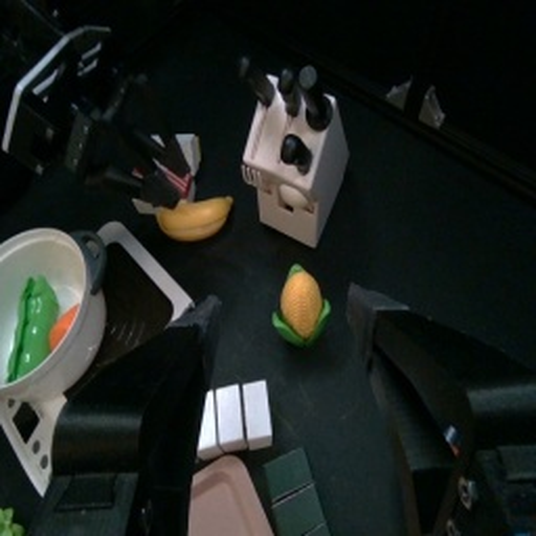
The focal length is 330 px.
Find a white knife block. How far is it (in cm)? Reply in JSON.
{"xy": [266, 145], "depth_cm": 30.9}
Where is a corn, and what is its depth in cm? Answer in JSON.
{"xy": [302, 308], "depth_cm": 29.6}
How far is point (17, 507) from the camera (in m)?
0.298
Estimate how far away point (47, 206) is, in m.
0.462
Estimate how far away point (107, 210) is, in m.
0.447
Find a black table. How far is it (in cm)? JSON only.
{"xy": [449, 254], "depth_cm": 37.3}
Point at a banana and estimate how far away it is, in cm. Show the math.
Location: (193, 216)
Edges: (158, 223), (227, 218)
Size in pixels = √((227 − 158)² + (223 − 218)²) = 69 px
True size ≈ 8.3 cm
Distance = focal length × true size ÷ size in pixels = 330 × 8.3 ÷ 69 = 39.7 cm
